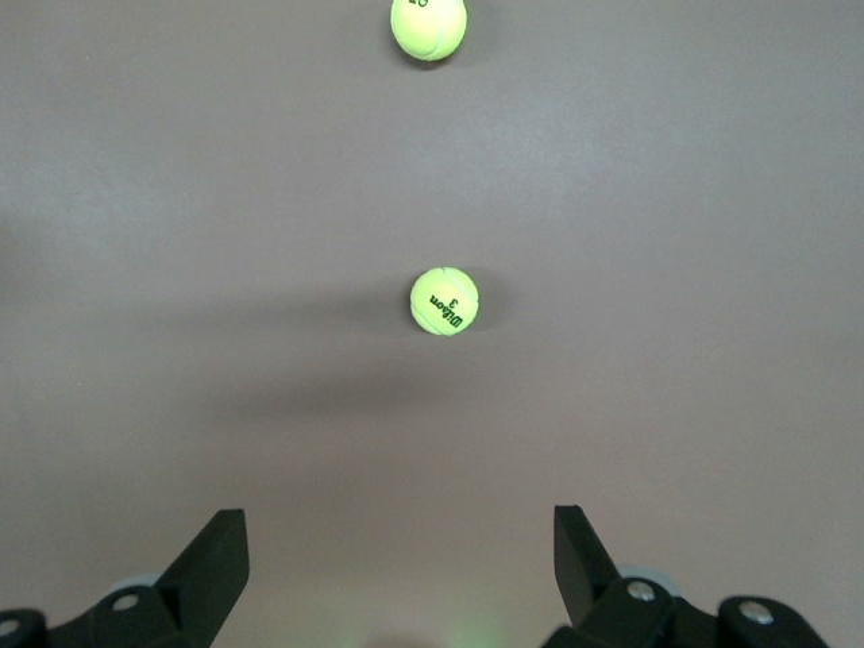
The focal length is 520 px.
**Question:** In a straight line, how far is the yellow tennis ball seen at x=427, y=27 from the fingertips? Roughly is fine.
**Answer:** 43 centimeters

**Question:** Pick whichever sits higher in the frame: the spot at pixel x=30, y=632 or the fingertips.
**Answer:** the fingertips

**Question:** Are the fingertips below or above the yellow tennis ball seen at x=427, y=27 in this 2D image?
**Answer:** below

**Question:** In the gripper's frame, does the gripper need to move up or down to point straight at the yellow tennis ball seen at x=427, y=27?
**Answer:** up

